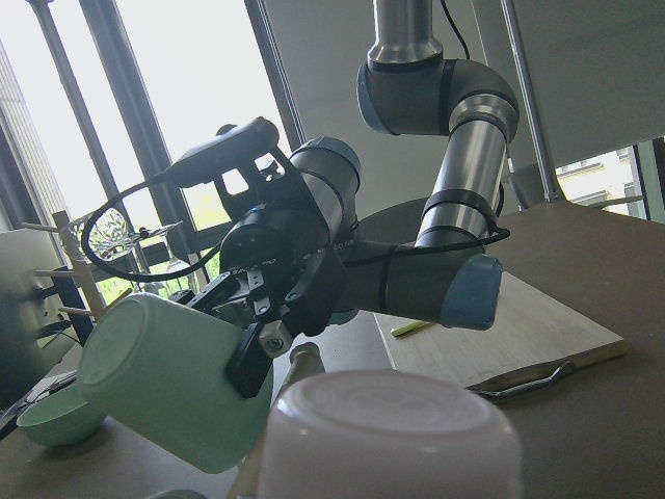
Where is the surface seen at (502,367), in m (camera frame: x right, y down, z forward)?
(0.185, 0.126, 0.529)

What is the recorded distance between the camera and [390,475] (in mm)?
168

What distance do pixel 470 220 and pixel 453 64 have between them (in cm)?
27.6

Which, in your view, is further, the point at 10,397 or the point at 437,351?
the point at 10,397

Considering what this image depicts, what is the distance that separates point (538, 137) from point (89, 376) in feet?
4.180

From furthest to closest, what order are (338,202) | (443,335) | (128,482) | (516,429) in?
1. (443,335)
2. (128,482)
3. (516,429)
4. (338,202)

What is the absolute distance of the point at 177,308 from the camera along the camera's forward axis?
0.857 feet

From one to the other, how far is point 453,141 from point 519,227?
2.126ft

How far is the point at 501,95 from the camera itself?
1.977 feet

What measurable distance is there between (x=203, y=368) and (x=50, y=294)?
1.053m

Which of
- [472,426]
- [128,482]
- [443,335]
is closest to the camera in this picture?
[472,426]

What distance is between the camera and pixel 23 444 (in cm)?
76.8

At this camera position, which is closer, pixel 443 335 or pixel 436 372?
pixel 436 372

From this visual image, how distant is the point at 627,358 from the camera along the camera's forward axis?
0.494 meters

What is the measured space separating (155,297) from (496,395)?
0.371 meters

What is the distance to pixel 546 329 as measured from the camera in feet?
1.910

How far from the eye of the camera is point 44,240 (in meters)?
1.200

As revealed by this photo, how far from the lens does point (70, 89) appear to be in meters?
1.292

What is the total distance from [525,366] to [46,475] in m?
0.625

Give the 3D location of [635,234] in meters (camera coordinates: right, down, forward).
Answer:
(0.532, -0.032, 0.848)

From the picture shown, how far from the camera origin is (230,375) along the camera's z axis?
10.37 inches

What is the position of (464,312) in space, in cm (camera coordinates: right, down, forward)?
(11.0, 5.0, 40.3)

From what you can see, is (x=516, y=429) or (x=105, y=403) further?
(x=516, y=429)
